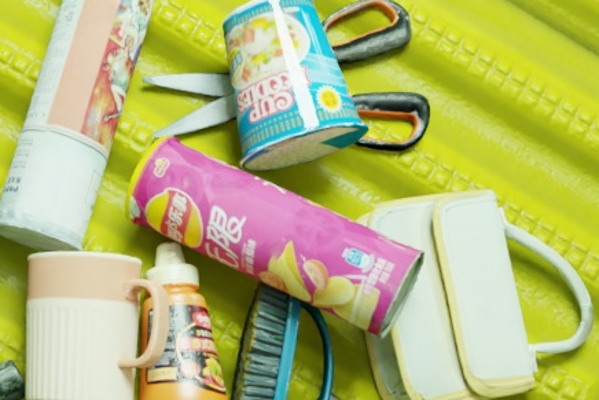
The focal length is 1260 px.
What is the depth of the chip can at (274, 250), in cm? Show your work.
Opposite edges: (136, 168), (405, 295)
Actual size parallel to the image plane: about 21.5 cm
Size in the image = sqrt((405 - 136)^2 + (295 - 168)^2) = 297 px
Depth = focal length * actual size / size in the image = 1260 * 21.5 / 297 = 91.2 cm
